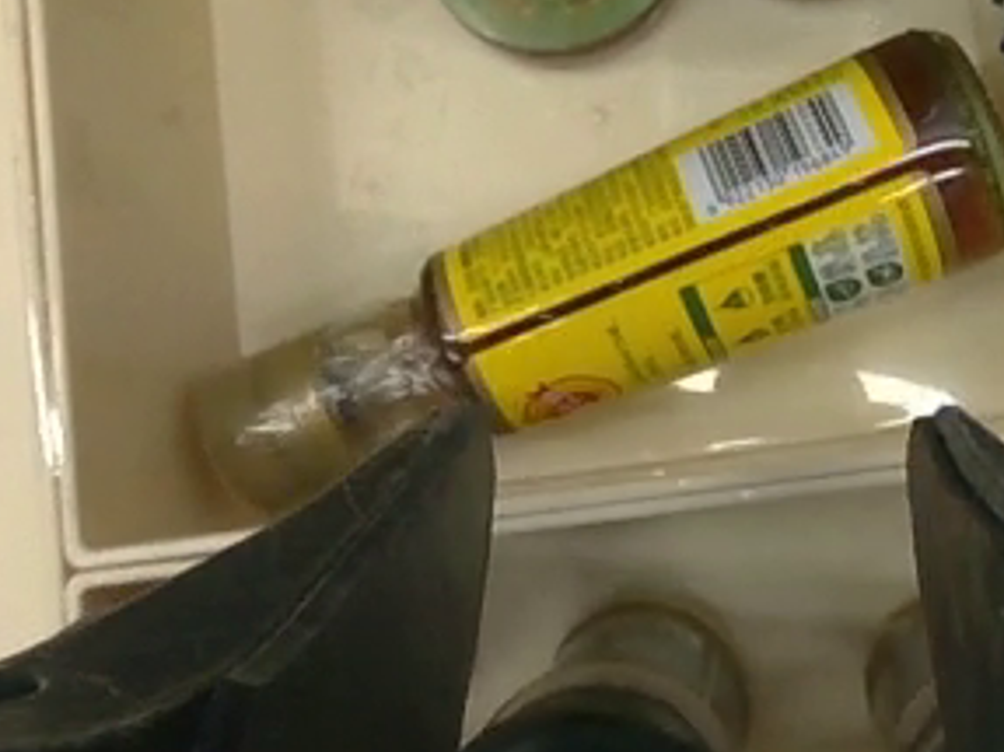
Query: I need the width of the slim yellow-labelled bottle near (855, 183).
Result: 1.5 inches wide.
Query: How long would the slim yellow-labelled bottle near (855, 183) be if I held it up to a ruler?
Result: I make the slim yellow-labelled bottle near (855, 183) about 6.0 inches.
